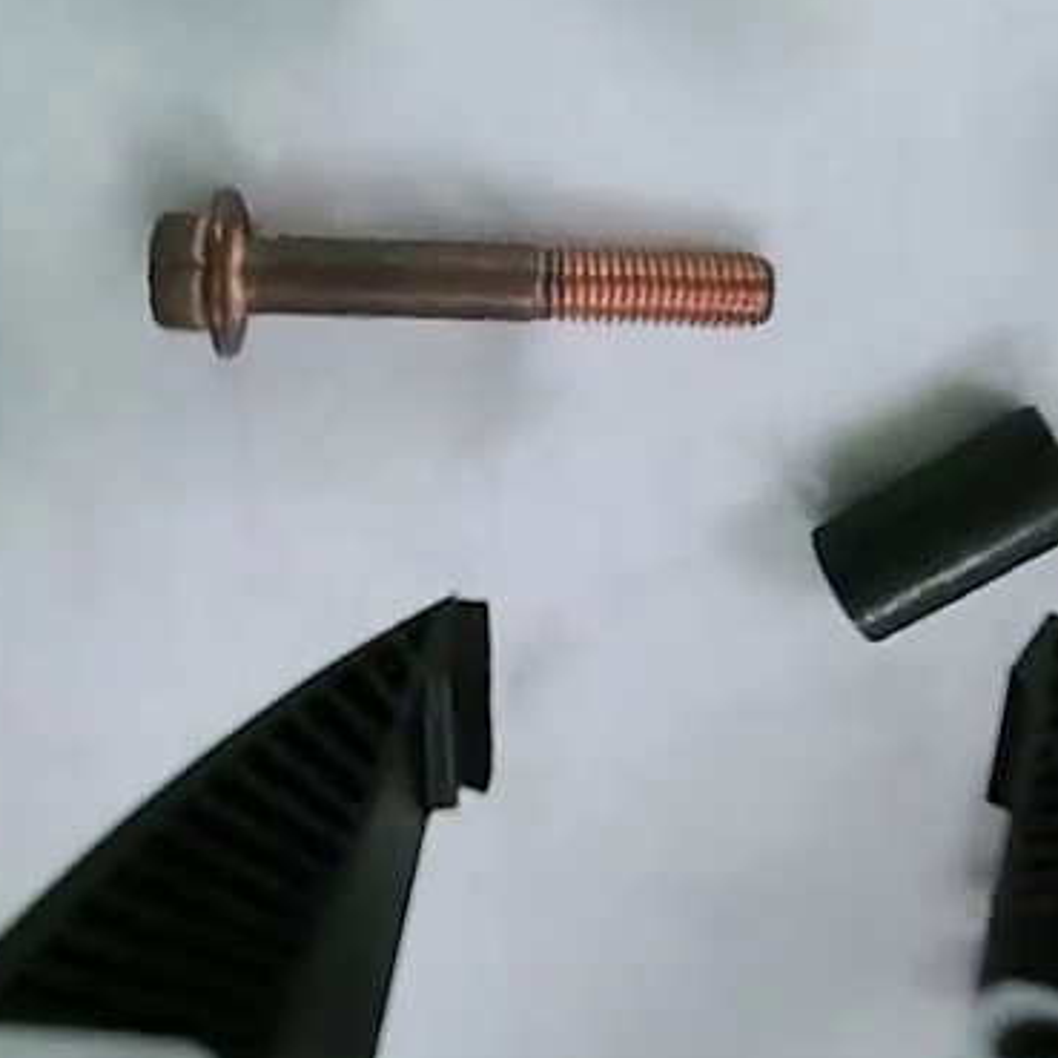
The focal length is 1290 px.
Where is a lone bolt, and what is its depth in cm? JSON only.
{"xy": [463, 285], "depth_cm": 15.5}
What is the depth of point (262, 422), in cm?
17.7
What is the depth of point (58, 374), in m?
0.174
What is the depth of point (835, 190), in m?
0.160
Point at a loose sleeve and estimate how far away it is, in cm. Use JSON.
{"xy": [956, 523], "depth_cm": 16.5}
